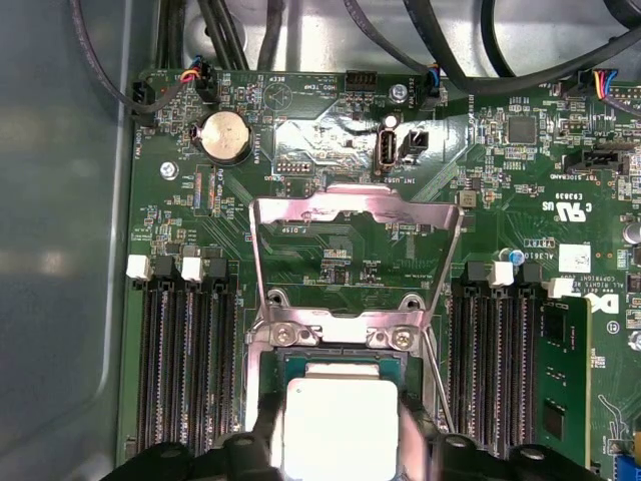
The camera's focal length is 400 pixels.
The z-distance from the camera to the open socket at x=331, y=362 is 6 inches.
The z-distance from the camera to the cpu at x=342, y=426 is 6 inches.
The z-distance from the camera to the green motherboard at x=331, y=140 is 7 inches.
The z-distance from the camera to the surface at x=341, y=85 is 7 inches.
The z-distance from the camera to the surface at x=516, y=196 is 6 inches.
